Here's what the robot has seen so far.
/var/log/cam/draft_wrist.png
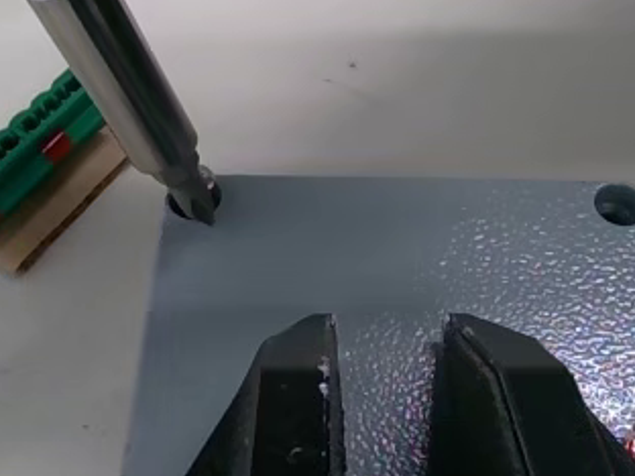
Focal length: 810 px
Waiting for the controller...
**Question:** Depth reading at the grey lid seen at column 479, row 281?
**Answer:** Roughly 0.107m.

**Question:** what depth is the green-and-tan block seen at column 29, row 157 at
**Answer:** Roughly 0.175m.

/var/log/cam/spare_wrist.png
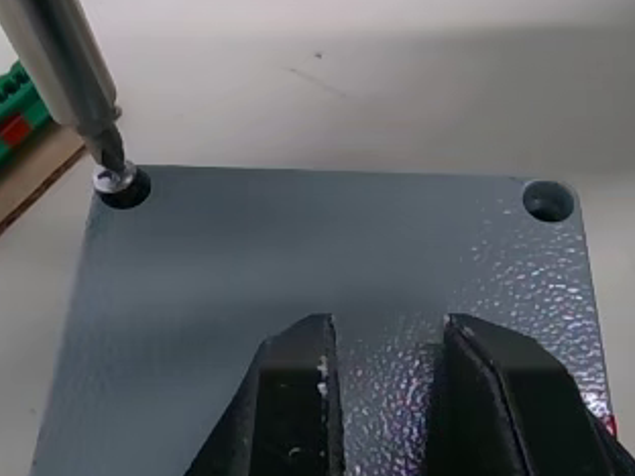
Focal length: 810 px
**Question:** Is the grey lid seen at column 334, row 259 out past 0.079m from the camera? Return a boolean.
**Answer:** True

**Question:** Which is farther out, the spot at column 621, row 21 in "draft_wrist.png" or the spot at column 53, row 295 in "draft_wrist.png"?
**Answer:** The spot at column 621, row 21 in "draft_wrist.png".

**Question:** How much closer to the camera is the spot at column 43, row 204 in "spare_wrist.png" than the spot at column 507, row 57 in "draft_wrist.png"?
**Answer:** 0.028m.

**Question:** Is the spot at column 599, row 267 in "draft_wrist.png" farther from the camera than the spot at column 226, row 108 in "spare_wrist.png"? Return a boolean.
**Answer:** False

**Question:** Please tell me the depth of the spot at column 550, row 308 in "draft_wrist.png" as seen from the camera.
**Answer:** Roughly 0.105m.

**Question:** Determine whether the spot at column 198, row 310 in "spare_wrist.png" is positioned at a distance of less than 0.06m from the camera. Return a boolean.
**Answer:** False

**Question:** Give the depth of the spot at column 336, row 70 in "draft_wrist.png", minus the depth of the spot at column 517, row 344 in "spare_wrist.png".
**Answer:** 0.115m.

